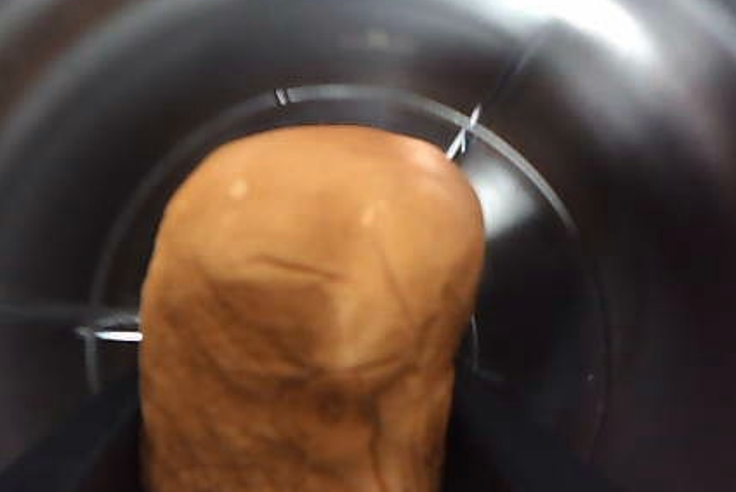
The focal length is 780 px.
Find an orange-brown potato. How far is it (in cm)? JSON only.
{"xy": [308, 359], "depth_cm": 9.0}
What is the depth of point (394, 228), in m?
0.095
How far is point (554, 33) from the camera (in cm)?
16.8
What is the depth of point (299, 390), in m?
0.090
